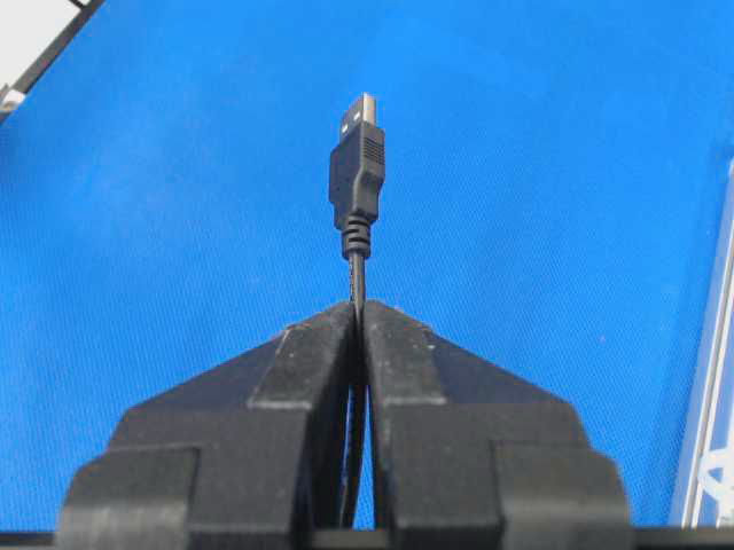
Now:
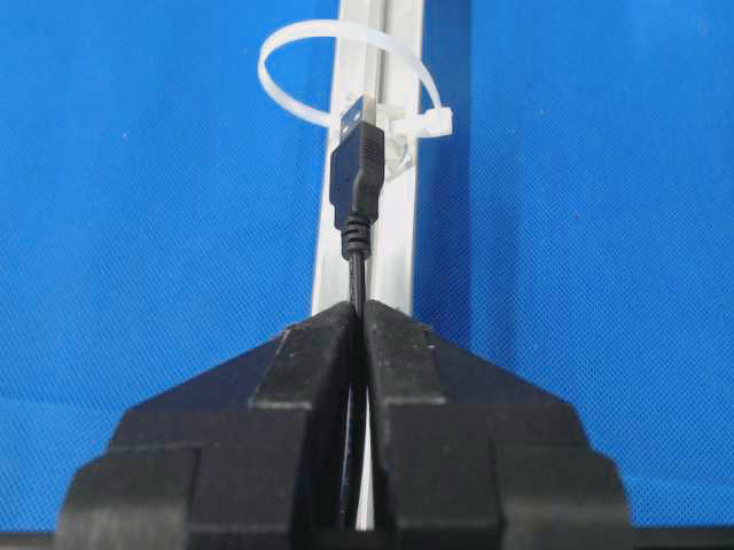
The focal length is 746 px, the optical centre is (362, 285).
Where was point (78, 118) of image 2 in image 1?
hidden
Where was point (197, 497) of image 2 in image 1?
on the gripper
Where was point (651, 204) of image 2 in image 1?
out of view
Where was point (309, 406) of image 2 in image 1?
on the gripper
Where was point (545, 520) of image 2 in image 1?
on the gripper
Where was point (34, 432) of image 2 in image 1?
out of view
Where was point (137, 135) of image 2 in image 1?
hidden
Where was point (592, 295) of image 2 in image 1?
out of view
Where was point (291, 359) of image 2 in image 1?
on the gripper
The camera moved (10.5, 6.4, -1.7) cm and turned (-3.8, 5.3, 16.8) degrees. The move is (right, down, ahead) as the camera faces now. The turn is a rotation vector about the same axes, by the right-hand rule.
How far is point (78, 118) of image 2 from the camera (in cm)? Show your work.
Match in image 1: hidden, so can't triangulate
Depth ≈ 26.9 cm
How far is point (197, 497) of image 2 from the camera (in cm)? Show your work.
Match in image 1: it moves with the camera, so can't triangulate
Depth ≈ 7.3 cm
